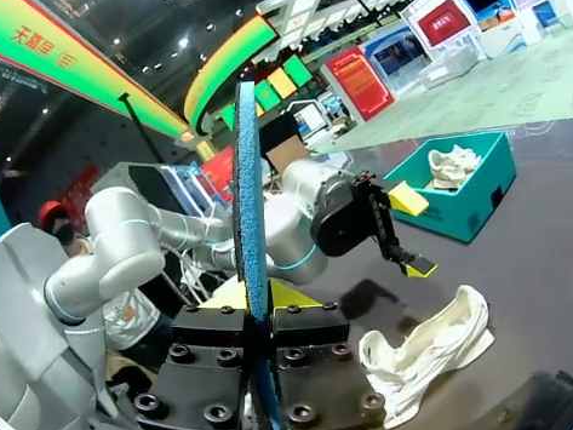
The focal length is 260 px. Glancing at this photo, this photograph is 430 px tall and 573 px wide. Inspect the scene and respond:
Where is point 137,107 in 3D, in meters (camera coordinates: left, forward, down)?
(4.395, 6.203, -3.145)

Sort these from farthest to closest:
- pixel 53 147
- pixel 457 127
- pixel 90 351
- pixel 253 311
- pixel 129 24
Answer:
pixel 53 147, pixel 129 24, pixel 457 127, pixel 90 351, pixel 253 311

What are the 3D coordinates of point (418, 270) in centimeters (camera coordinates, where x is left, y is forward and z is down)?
(-15.8, 27.4, 6.9)

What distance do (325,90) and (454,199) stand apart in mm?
8369

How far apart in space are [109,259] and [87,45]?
6.242 metres

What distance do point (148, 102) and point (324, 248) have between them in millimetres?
7884

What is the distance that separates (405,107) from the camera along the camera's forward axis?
5.695 metres

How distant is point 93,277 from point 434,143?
41.79 inches

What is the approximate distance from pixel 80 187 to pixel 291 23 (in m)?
8.494

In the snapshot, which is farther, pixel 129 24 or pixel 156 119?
pixel 156 119

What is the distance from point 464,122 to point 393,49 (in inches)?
224.06

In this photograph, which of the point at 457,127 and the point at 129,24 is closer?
the point at 457,127

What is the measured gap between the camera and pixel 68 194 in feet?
17.925

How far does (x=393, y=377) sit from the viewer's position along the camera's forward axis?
27.0 cm

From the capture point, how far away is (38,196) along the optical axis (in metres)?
4.909

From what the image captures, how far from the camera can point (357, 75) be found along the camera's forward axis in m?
6.831

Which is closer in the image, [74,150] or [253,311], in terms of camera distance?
[253,311]

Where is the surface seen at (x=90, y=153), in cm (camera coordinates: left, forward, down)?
(579.6, 583.5, -170.7)

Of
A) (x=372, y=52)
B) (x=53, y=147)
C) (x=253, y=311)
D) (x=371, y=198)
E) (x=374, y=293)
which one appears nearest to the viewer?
(x=253, y=311)

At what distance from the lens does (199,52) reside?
645.5cm

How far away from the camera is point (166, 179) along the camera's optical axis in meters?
6.225

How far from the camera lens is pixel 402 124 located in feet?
15.321

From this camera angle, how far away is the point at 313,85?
7693mm
